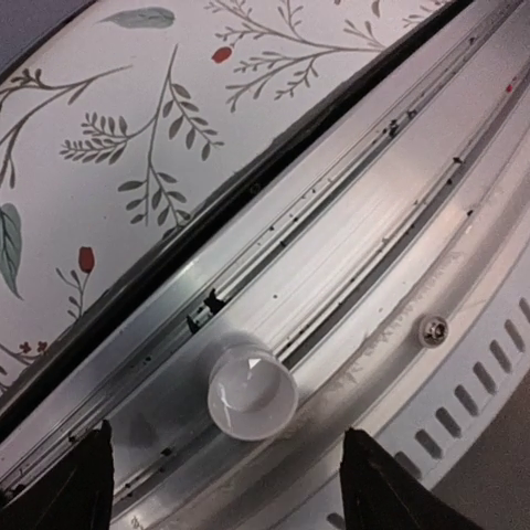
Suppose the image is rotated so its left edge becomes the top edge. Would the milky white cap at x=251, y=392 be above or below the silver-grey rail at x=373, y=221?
above
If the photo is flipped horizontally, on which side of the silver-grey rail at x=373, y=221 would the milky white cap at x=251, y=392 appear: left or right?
right
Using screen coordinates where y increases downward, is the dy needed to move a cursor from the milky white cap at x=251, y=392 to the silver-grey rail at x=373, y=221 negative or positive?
negative
